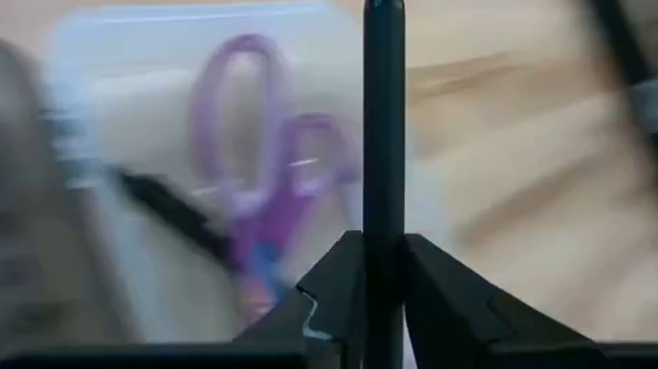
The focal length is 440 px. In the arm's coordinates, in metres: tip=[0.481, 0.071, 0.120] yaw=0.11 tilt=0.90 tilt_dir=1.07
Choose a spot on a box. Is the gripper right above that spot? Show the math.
Box: pixel (124, 50)
Where the gripper would land: (228, 287)
Offset right in the image ≈ -0.057 m
Offset up in the image ≈ 0.100 m
Image right, in the arm's axes = (cos(yaw), sin(yaw)) = (cos(0.11), sin(0.11)) = (0.994, 0.110)
Image up, in the arm's axes = (-sin(yaw), cos(yaw)) = (-0.110, 0.994)
Move = offset right * image right + offset up * image up = -0.057 * (0.994, 0.110) + 0.100 * (-0.110, 0.994) = (-0.068, 0.093) m
Goal = tip + move = (0.481, 0.071) + (-0.068, 0.093) = (0.413, 0.164) m
Distance to move = sqrt((-0.068)^2 + 0.093^2) = 0.115 m
Lined up (within 0.02 m)? 0.115 >= 0.02, so no
